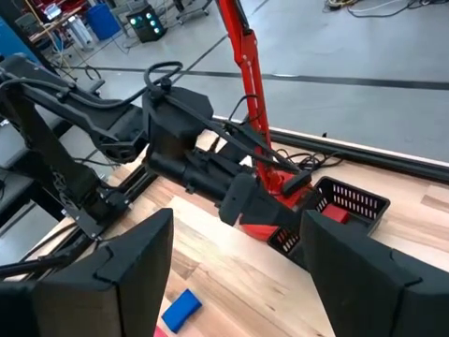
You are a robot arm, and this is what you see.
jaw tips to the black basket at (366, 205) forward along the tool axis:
0.325 m
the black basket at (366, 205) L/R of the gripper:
Right
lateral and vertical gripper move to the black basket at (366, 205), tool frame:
Right by 0.231 m, down by 0.161 m
